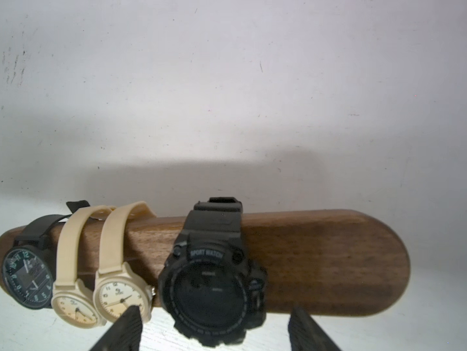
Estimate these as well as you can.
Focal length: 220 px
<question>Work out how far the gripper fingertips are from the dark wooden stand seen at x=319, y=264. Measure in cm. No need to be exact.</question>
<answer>6 cm</answer>
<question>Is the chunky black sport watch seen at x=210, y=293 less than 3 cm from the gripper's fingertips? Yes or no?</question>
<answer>yes</answer>
